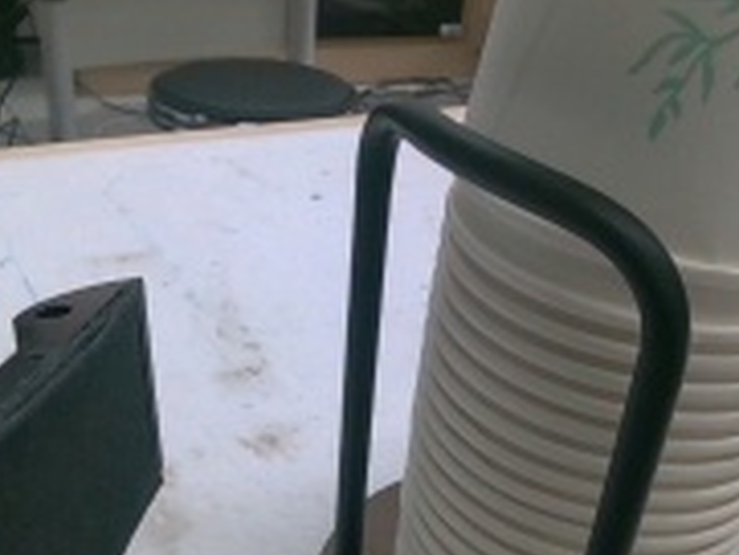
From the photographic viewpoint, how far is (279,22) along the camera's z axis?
82.53 inches

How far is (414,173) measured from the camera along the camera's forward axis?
1.593 ft

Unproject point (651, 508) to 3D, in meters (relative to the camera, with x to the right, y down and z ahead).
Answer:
(0.048, 0.040, 0.148)

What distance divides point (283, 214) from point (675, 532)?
29.9 cm

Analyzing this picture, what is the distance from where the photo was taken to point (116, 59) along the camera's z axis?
6.270 ft

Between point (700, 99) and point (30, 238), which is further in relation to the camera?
point (30, 238)

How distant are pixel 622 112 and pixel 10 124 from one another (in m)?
2.336

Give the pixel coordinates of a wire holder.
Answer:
[508,446]

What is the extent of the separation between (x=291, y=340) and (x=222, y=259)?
0.070 metres

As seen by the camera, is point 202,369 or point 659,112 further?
point 202,369

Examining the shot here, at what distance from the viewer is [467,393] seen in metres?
0.156

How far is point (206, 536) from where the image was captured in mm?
235

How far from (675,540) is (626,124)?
0.251 feet

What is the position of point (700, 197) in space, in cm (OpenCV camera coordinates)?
(4.6, -1.1, 12.2)

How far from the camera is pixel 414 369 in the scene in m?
0.315

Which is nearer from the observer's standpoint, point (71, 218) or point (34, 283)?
point (34, 283)

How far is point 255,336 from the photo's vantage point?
12.90 inches

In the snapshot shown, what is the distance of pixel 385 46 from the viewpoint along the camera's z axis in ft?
9.548
